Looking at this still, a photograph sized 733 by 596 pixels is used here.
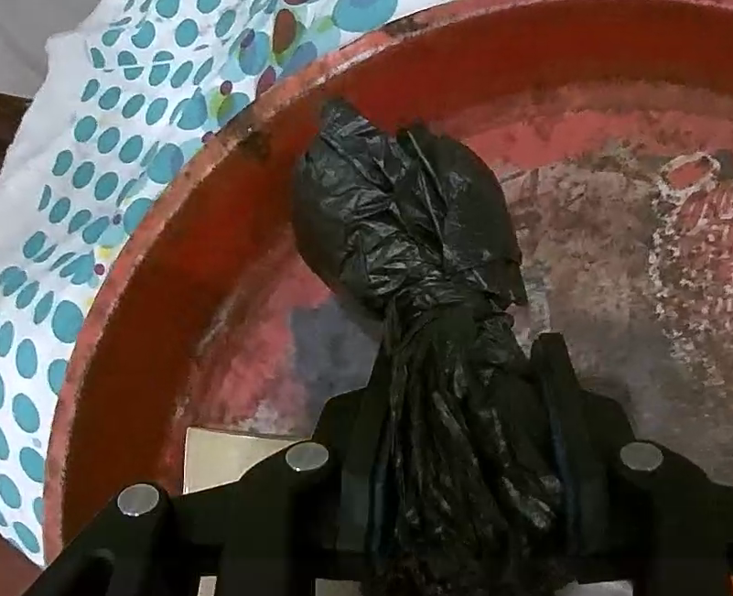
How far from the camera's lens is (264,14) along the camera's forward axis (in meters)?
0.278

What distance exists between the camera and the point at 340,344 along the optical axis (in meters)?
0.165

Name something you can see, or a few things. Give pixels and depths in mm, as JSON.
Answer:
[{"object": "crinkled black plastic bag", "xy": [417, 225], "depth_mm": 122}]

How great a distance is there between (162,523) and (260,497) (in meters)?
0.015

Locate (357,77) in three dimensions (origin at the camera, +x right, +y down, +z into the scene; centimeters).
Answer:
(-0.4, -6.1, 15.0)

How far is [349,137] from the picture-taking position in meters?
0.128

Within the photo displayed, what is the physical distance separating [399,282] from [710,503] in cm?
7.8

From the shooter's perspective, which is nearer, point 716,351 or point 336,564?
point 336,564

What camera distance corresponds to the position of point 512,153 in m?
0.169

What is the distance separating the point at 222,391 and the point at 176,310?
0.028 meters

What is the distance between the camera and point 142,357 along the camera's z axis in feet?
0.508

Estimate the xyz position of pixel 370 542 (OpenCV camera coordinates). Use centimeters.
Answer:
(-0.1, 3.4, 7.3)

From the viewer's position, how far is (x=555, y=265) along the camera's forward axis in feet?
0.516

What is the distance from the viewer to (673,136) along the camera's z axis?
0.520 ft

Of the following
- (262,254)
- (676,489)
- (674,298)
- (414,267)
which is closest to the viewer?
(676,489)

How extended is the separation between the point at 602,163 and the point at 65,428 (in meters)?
0.177

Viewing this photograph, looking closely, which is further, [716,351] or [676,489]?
[716,351]

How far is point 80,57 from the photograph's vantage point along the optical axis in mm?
444
